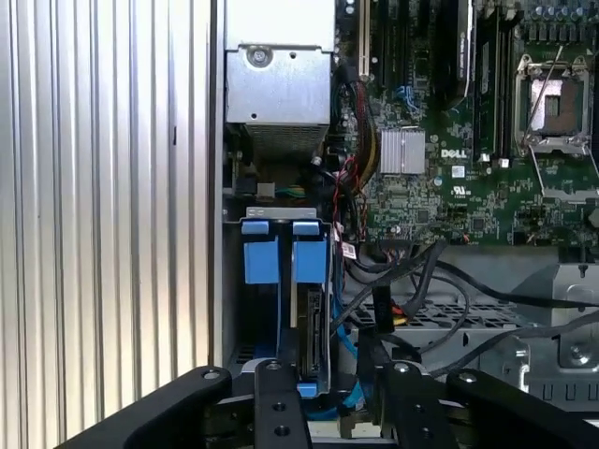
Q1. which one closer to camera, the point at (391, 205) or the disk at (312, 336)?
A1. the disk at (312, 336)

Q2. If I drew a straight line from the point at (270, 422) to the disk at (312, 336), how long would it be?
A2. 164 millimetres

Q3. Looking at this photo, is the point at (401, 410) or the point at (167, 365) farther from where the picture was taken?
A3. the point at (167, 365)

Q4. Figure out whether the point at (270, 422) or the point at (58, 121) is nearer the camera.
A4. the point at (270, 422)

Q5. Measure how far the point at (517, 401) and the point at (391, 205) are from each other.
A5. 293 millimetres

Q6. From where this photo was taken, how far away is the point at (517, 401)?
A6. 90 millimetres

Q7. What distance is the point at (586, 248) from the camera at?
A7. 383 millimetres

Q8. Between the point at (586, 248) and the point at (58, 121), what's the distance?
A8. 560 millimetres

